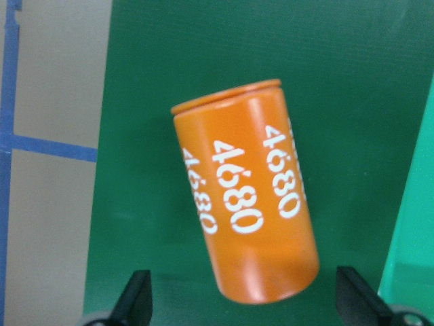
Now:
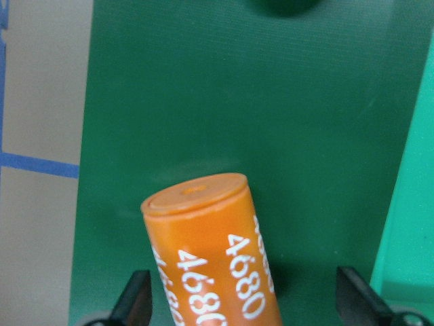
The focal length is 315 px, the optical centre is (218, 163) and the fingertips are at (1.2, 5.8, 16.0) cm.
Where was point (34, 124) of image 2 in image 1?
[46, 105]
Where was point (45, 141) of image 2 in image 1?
[58, 122]
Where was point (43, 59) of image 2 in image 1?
[56, 40]
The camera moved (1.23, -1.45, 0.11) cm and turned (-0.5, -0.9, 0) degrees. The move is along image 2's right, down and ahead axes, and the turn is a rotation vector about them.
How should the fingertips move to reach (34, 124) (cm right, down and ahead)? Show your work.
In image 1: (46, 105)
Lens distortion: small
With the camera's turn undone = (46, 105) rotated by (0.5, 0.9, 0) degrees = (52, 103)
Shift in y = 103 - 124 = -21 px
Pixels from centre = 103 - 163 = -60 px
Depth = (focal length × move down - pixels from centre × move ahead) / shift = (315 × (-1.45) - (-60) × 0.11) / (-21) = (-456.75 - (-6.6)) / (-21) = -450.15 / (-21) = 21.4 cm
Right of the camera = (x - centre x) × depth / focal length = (34 - 218) × 21.4 / 315 = -12.5 cm
Down from the camera = (y - centre y) × depth / focal length = (124 - 163) × 21.4 / 315 = -2.6 cm
From the fingertips = (right, down, depth) - fingertips = (-12.5, -2.6, 21.4) - (1.2, 5.8, 16.0) = (-13.7, -8.4, 5.4) cm
Between the fingers? no
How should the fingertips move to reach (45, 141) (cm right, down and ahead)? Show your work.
In image 1: (58, 122)
Lens distortion: small
With the camera's turn undone = (58, 122) rotated by (0.5, 0.9, 0) degrees = (64, 120)
Shift in y = 120 - 141 = -21 px
Pixels from centre = 120 - 163 = -43 px
Depth = (focal length × move down - pixels from centre × move ahead) / shift = (315 × (-1.45) - (-43) × 0.11) / (-21) = (-456.75 - (-4.73)) / (-21) = -452.02 / (-21) = 21.5 cm
Right of the camera = (x - centre x) × depth / focal length = (45 - 218) × 21.5 / 315 = -11.8 cm
Down from the camera = (y - centre y) × depth / focal length = (141 - 163) × 21.5 / 315 = -1.5 cm
From the fingertips = (right, down, depth) - fingertips = (-11.8, -1.5, 21.5) - (1.2, 5.8, 16.0) = (-13.0, -7.3, 5.5) cm
Between the fingers? no
